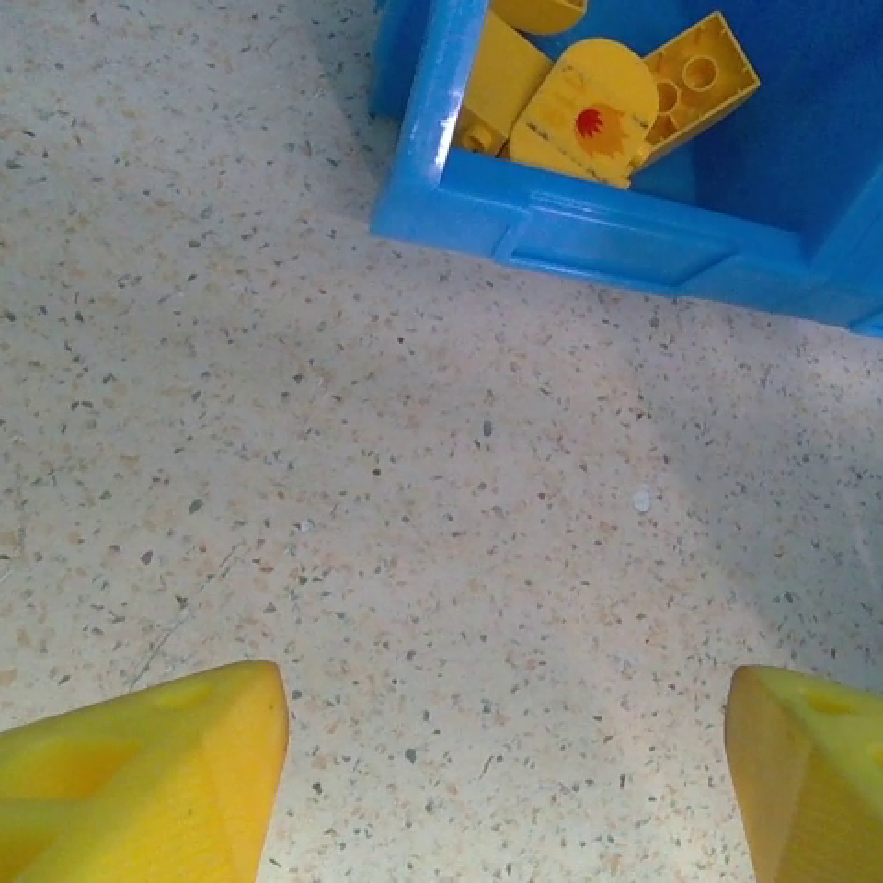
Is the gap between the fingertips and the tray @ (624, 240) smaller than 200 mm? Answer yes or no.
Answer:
yes
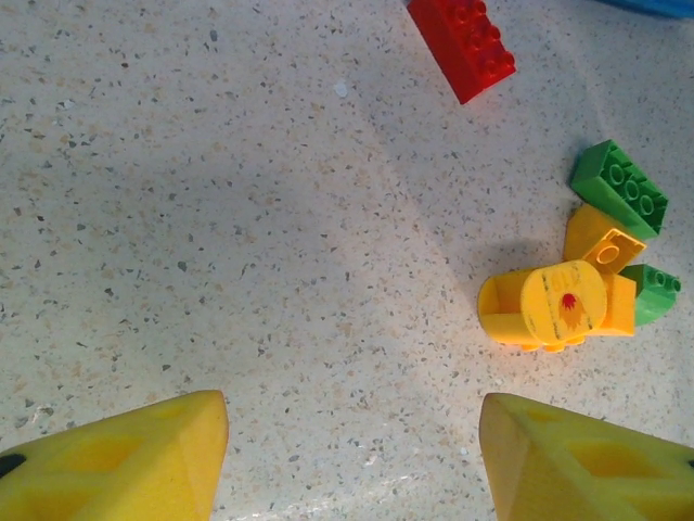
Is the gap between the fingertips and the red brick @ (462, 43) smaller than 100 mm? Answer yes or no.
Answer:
no
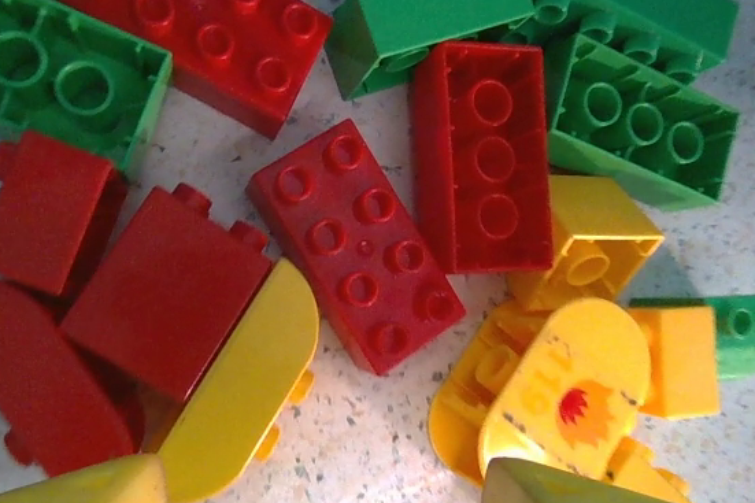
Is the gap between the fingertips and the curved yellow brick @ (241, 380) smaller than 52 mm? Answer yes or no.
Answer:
yes
